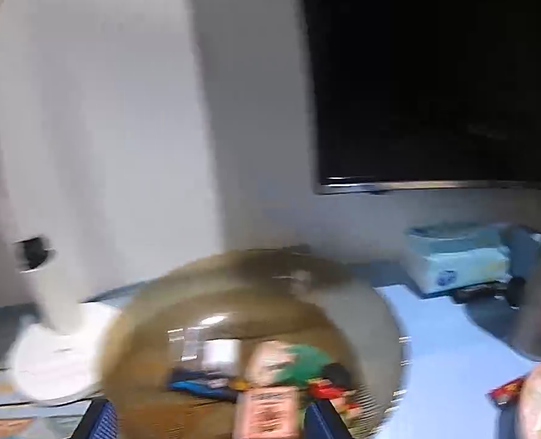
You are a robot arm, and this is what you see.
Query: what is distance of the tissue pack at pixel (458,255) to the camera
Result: 43.2 centimeters.
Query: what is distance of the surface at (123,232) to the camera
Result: 43.9 centimeters.
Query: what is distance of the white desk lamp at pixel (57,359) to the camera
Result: 35.7 centimeters.
